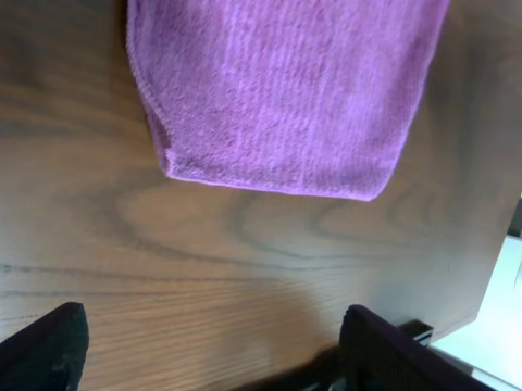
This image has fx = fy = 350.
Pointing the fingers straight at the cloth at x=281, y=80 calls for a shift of 49 mm right and 37 mm up.
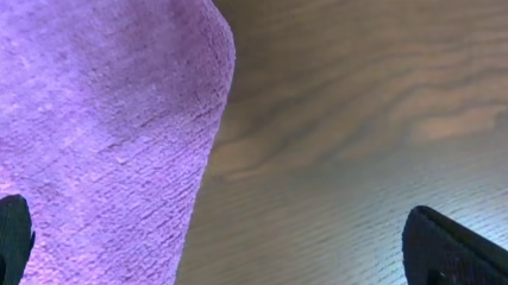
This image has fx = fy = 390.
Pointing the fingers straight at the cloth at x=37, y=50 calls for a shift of 99 mm left and 4 mm up.
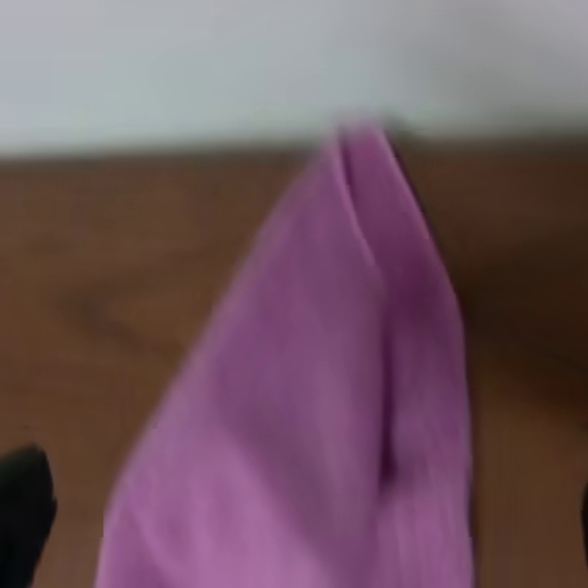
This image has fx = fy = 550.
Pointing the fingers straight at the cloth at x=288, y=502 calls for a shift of 13 mm left and 123 mm down.
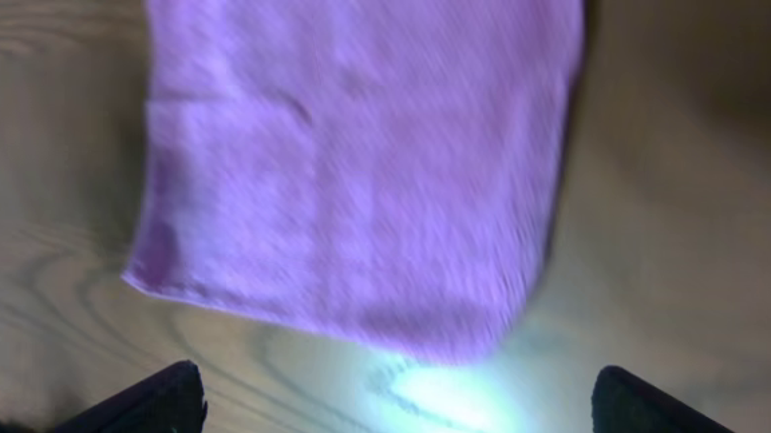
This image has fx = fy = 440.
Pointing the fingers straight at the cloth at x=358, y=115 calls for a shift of 22 mm left and 32 mm up.
